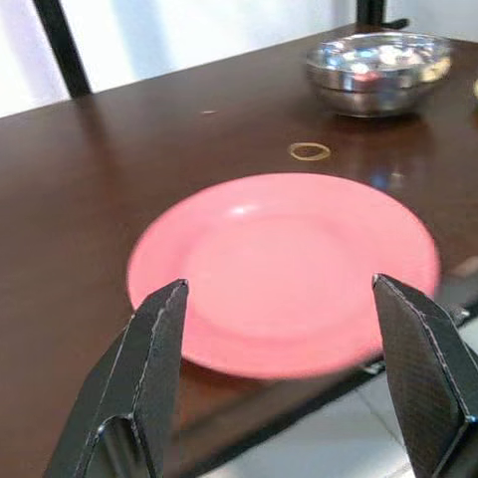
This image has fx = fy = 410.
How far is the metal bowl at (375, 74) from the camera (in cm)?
41.6
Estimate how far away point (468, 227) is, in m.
0.292
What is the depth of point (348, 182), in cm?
32.1
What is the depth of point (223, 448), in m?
0.194
